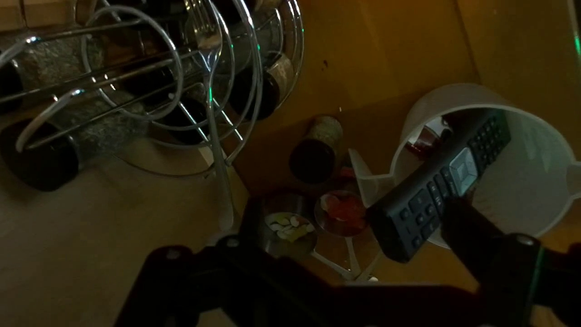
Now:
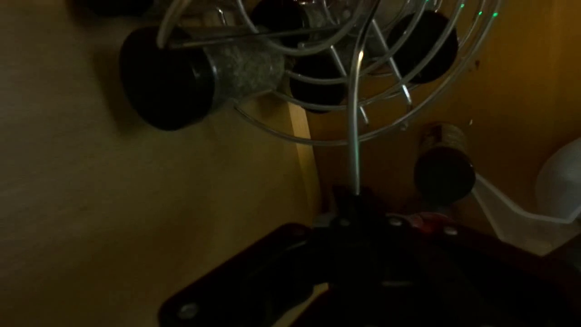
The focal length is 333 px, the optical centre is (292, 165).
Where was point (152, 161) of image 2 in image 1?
[56, 220]
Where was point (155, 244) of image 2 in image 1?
[75, 280]
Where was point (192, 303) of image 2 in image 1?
on the gripper
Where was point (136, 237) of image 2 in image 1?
[56, 279]
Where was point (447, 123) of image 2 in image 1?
[323, 115]
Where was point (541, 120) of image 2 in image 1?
[389, 93]
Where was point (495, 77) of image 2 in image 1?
[343, 70]
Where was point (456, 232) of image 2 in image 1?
on the gripper
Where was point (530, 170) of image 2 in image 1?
[398, 135]
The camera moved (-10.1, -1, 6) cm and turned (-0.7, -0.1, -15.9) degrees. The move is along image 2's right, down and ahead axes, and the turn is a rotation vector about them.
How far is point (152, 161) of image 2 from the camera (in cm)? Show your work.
Match in image 1: (56, 220)
Lens distortion: small
Corrected for the turn = (56, 220) rotated by (0.7, 0.1, 15.9) degrees = (52, 149)
Shift in x = 52 − 152 = -100 px
Pixels from centre = 52 − 292 = -240 px
Depth = (focal length × move right − pixels from centre × move ahead) ÷ shift = (333 × (-10.1) − (-240) × 6) ÷ (-100) = (-3363.3 − (-1440)) ÷ (-100) = -1923.3 ÷ (-100) = 19.2 cm
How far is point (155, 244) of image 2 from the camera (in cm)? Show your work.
Match in image 1: (75, 280)
Lens distortion: small
Corrected for the turn = (75, 280) rotated by (0.7, 0.1, 15.9) degrees = (54, 212)
Shift in x = 54 − 155 = -101 px
Pixels from centre = 54 − 292 = -238 px
Depth = (focal length × move right − pixels from centre × move ahead) ÷ shift = (333 × (-10.1) − (-238) × 6) ÷ (-101) = (-3363.3 − (-1428)) ÷ (-101) = -1935.3 ÷ (-101) = 19.2 cm
